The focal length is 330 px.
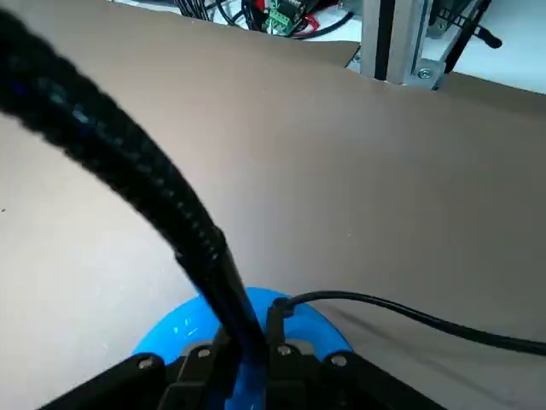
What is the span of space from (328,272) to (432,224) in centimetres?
7.2

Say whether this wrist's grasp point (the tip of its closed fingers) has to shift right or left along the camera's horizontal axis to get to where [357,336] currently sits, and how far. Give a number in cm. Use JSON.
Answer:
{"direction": "right", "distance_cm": 5.4}

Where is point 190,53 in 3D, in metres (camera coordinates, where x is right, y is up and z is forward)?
(-0.090, 0.165, 0.355)

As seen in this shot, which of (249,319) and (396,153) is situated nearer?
(249,319)

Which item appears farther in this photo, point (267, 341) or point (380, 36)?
point (380, 36)

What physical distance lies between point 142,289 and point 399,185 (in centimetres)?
18.5

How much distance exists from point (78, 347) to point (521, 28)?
1.420ft

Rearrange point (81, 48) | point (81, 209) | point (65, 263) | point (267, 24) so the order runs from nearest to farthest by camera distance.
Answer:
point (65, 263), point (81, 209), point (267, 24), point (81, 48)

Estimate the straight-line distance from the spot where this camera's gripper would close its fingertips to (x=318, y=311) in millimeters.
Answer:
49

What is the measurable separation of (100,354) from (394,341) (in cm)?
17.2

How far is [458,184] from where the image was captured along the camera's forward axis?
0.711ft

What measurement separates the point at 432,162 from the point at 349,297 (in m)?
0.11

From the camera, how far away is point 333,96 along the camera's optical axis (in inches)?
10.98

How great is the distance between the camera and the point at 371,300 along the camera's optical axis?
0.19 m

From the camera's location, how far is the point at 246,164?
257 mm

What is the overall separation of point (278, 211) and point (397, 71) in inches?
5.94

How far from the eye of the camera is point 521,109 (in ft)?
0.79

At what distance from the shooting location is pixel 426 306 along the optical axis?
0.18 metres

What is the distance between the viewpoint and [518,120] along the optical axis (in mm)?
235

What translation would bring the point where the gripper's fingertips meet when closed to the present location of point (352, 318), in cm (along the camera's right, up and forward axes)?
(5.3, -0.8, 2.9)

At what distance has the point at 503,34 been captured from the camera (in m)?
0.30

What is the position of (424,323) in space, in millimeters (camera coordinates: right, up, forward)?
(81, -63, 177)

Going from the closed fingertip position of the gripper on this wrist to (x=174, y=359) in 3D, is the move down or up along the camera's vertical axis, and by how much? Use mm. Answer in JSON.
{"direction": "down", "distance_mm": 23}

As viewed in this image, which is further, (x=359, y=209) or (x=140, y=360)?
(x=359, y=209)

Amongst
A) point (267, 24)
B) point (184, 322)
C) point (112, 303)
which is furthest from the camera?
point (267, 24)

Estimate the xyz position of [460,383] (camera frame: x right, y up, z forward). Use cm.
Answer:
(9.1, -8.6, 16.0)

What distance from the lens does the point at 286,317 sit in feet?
0.57
